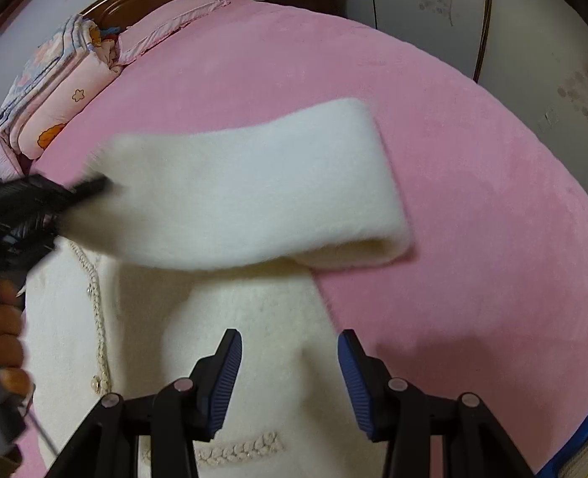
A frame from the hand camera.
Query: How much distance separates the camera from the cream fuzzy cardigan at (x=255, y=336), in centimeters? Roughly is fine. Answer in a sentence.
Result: The cream fuzzy cardigan at (x=255, y=336) lies at roughly 18cm from the camera.
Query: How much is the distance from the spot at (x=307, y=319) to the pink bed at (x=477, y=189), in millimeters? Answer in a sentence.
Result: As the crow flies, the spot at (x=307, y=319) to the pink bed at (x=477, y=189) is 194mm.
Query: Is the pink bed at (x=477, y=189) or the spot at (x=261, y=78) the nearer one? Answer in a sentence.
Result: In this photo, of the pink bed at (x=477, y=189) and the spot at (x=261, y=78), the one closer to the camera is the pink bed at (x=477, y=189).
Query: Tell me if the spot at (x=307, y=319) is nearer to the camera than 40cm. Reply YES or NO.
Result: YES
